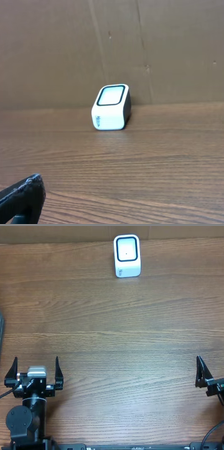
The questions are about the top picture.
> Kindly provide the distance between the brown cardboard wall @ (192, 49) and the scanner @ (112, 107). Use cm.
approx. 27.7 cm
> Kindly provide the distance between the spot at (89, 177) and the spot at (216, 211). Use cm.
approx. 23.2 cm
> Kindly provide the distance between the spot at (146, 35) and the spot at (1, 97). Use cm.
approx. 70.7 cm
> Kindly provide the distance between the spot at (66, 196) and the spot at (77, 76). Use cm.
approx. 46.3 cm
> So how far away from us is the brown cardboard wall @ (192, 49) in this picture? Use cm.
approx. 53.9 cm
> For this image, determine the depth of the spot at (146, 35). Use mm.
approx. 576 mm
